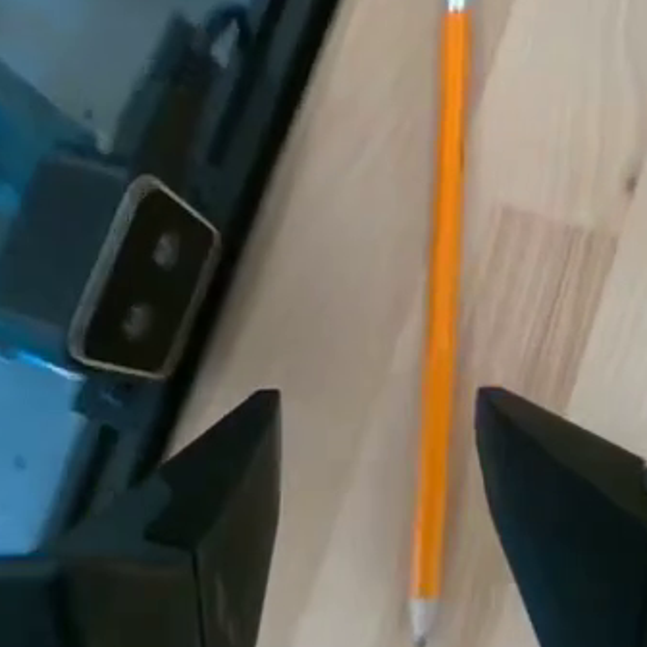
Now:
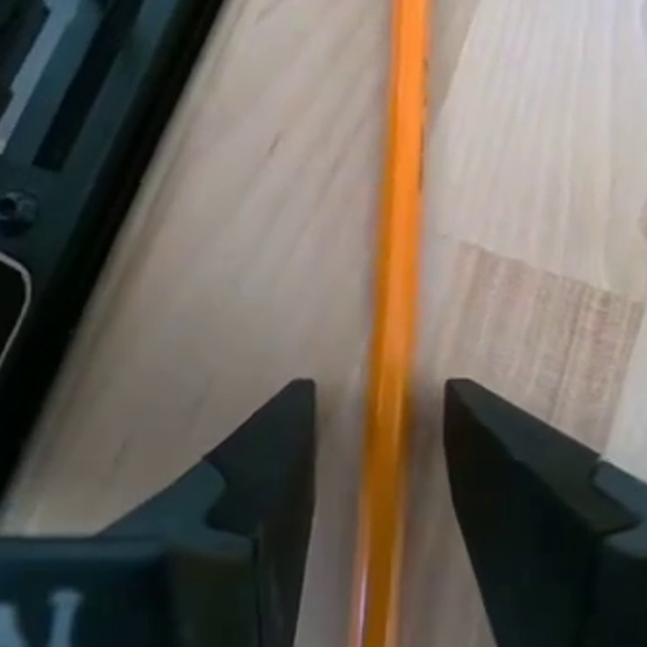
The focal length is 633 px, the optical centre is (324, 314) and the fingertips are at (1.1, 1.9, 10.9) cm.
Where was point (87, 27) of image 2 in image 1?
[234, 70]
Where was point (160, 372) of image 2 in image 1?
[294, 292]
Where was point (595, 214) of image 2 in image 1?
[586, 176]
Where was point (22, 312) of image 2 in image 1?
[209, 255]
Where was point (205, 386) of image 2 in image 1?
[323, 299]
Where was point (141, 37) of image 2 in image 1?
[269, 71]
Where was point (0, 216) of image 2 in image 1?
[192, 197]
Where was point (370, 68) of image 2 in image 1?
[425, 85]
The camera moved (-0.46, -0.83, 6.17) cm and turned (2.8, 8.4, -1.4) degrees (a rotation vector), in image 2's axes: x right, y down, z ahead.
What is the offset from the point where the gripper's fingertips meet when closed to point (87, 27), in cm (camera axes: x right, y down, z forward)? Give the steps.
In image 1: (234, 70)
Lens distortion: small
Corrected for the turn = (234, 70) rotated by (-2.8, -8.4, 1.4) degrees = (145, 95)
Shift in y = 95 − 27 = 68 px
Pixels from centre = 95 − 314 = -219 px
Depth = (focal length × move down − pixels from centre × move ahead) ÷ shift = (633 × (-0.83) − (-219) × 6.17) ÷ 68 = (-525.39 − (-1351.23)) ÷ 68 = 825.84 ÷ 68 = 12.1 cm
Right of the camera = (x − centre x) × depth ÷ focal length = (87 − 324) × 12.1 ÷ 633 = -4.5 cm
Down from the camera = (y − centre y) × depth ÷ focal length = (27 − 314) × 12.1 ÷ 633 = -5.5 cm
Offset = (right, down, depth) − fingertips = (-4.5, -5.5, 12.1) − (1.1, 1.9, 10.9) = (-5.6, -7.4, 1.2) cm
Is that point where the fingertips would close? no
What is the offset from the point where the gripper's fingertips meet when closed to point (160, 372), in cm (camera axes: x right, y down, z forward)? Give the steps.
In image 1: (294, 292)
Lens distortion: small
Corrected for the turn = (294, 292) rotated by (-2.8, -8.4, 1.4) degrees = (200, 321)
Shift in y = 321 − 372 = -51 px
Pixels from centre = 321 − 314 = 7 px
Depth = (focal length × move down − pixels from centre × move ahead) ÷ shift = (633 × (-0.83) − 7 × 6.17) ÷ (-51) = (-525.39 − 43.19) ÷ (-51) = -568.58 ÷ (-51) = 11.1 cm
Right of the camera = (x − centre x) × depth ÷ focal length = (160 − 324) × 11.1 ÷ 633 = -2.9 cm
Down from the camera = (y − centre y) × depth ÷ focal length = (372 − 314) × 11.1 ÷ 633 = 1.0 cm
Offset = (right, down, depth) − fingertips = (-2.9, 1.0, 11.1) − (1.1, 1.9, 10.9) = (-4.0, -0.9, 0.2) cm
Is that point where the fingertips would close? maybe
